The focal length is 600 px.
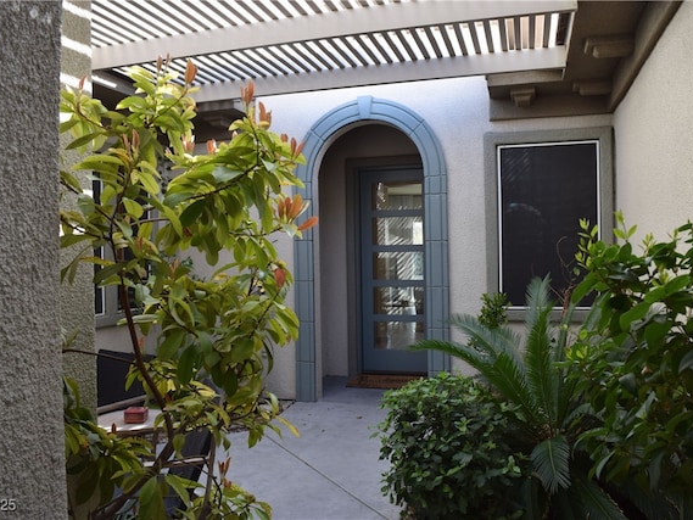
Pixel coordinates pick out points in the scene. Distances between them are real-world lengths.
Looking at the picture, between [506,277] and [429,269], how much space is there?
2.68 feet

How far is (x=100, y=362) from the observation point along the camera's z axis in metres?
4.98

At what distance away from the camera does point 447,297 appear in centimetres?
660

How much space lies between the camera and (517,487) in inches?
136

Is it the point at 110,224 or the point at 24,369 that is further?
the point at 110,224

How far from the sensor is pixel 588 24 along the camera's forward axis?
419cm

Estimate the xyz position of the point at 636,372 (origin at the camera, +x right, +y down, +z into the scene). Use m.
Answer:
(0.70, 0.27, 1.48)

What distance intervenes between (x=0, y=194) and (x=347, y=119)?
627cm

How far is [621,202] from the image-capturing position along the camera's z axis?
5.74m

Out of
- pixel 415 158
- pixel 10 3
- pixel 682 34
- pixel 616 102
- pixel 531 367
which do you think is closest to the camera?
pixel 10 3

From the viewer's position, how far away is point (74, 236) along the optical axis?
125 centimetres

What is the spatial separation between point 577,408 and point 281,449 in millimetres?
2839

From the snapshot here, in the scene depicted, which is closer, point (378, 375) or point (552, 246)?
point (552, 246)

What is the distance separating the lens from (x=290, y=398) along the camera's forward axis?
7112mm

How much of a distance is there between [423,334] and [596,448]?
620cm

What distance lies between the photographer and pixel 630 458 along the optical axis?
1.67 m

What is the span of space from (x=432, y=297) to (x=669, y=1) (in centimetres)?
387

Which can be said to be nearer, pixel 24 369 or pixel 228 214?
pixel 24 369

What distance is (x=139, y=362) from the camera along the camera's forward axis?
1.39 metres

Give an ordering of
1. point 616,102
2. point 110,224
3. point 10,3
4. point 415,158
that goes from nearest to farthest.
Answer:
point 10,3, point 110,224, point 616,102, point 415,158

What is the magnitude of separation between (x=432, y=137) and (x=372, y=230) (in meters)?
1.78

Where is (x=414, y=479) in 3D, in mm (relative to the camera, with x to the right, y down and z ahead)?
(384, 1235, 3414)

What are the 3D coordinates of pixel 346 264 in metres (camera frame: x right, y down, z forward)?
(0.00, 0.06, 7.91)
